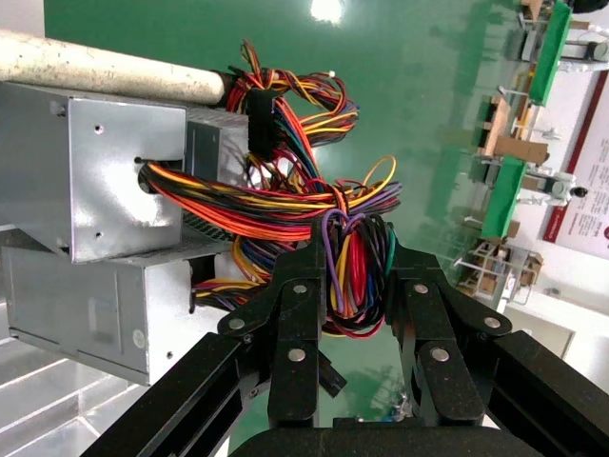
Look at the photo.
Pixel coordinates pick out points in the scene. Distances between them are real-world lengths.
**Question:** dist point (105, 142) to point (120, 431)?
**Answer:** Roughly 7.0 in in a straight line.

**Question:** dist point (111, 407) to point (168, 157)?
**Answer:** Roughly 12.9 in in a straight line.

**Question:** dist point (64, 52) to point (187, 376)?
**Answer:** Roughly 9.1 in in a straight line.

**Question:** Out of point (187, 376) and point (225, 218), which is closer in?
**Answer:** Should be point (187, 376).

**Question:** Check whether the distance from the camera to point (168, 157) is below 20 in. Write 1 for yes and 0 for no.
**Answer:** 1

